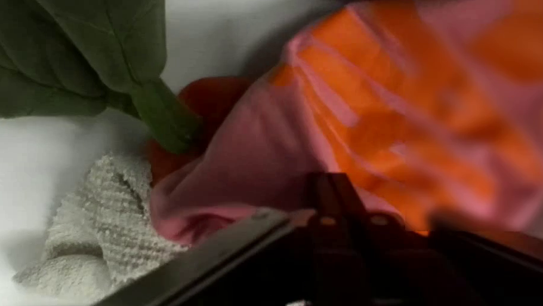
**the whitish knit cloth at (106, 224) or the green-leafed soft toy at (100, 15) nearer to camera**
The green-leafed soft toy.

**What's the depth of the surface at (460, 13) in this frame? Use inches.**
6.7 inches.

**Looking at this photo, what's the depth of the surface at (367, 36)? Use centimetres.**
17.4 centimetres.

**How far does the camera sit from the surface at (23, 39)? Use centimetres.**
18.6 centimetres.

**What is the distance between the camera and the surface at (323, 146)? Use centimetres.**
16.4 centimetres.

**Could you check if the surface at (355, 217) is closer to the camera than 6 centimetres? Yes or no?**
No.

